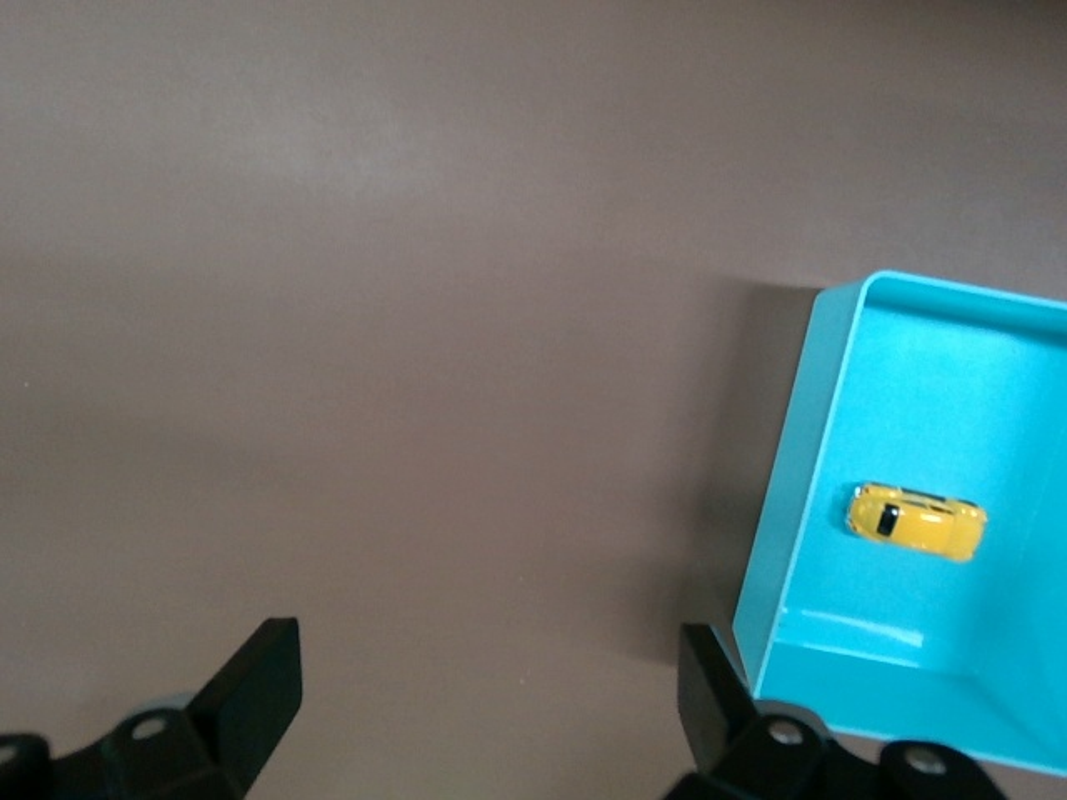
What's the overall length of the yellow beetle car located at <931, 524>?
(A) 16.3 centimeters
(B) 10.3 centimeters
=> B
For my lab report, what is the width of the yellow beetle car located at <931, 524>?
(A) 8.0 centimeters
(B) 4.6 centimeters
=> B
What's the distance from my viewpoint to the yellow beetle car located at <931, 524>?
(A) 33.4 centimeters
(B) 49.9 centimeters
=> B
